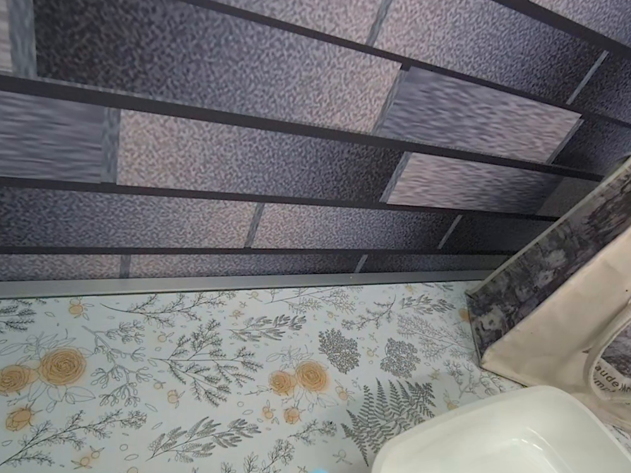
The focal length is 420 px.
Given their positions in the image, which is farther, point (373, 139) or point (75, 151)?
point (373, 139)

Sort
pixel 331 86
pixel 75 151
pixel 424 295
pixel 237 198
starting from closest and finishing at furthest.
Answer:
pixel 75 151 < pixel 331 86 < pixel 237 198 < pixel 424 295

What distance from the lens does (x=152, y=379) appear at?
1.387ft

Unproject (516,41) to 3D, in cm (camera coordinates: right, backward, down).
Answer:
(23.7, -52.7, -21.3)

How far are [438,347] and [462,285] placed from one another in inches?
6.81

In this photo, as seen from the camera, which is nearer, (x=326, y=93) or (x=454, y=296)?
(x=326, y=93)

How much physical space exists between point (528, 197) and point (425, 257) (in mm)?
202

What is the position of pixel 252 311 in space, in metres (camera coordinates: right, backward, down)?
(-0.080, -0.538, 0.091)

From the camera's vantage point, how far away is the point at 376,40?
454mm

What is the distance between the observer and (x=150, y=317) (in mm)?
473

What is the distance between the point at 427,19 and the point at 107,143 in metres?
0.35

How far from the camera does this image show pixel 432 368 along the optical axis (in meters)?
0.58

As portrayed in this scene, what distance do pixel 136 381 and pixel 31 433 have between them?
0.310 ft

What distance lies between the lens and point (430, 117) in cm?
55.3

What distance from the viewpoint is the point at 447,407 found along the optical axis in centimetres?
54.4

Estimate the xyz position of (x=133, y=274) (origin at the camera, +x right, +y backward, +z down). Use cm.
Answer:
(-22.9, -52.8, 4.6)

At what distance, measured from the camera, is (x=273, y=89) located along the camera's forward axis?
0.44 meters

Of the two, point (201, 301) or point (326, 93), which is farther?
point (201, 301)

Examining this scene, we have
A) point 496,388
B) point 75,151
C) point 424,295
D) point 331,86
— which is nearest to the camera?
point 75,151

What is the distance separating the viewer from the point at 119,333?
0.45 m

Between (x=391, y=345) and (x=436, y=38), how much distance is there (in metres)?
0.36

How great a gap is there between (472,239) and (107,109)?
622 millimetres

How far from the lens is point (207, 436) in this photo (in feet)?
1.32
